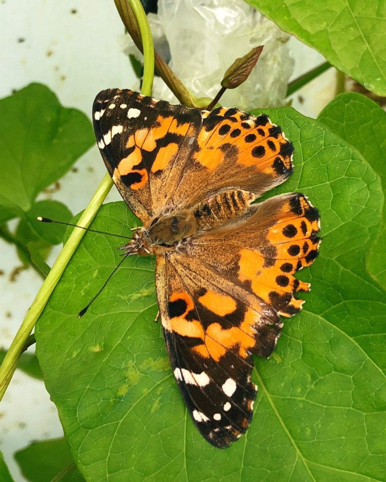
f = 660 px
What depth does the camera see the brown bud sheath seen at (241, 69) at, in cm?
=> Around 10.1 cm.
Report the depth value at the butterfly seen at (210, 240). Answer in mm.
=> It's about 104 mm away.
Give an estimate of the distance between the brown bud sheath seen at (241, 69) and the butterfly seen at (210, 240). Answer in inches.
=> roughly 1.1 in
